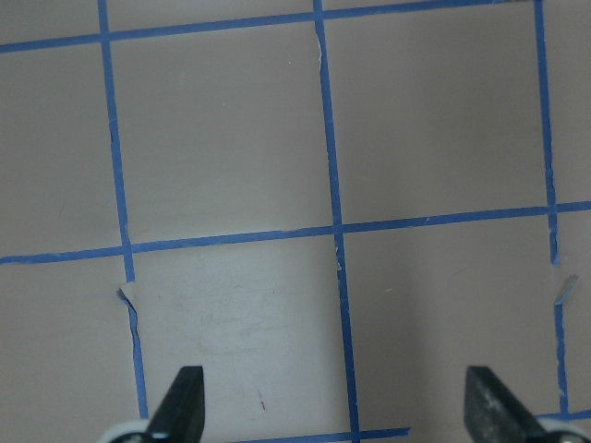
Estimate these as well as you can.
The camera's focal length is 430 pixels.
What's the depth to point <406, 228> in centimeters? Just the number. 48.2
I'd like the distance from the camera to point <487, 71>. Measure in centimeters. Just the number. 47.3
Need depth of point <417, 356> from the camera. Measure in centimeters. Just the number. 48.8
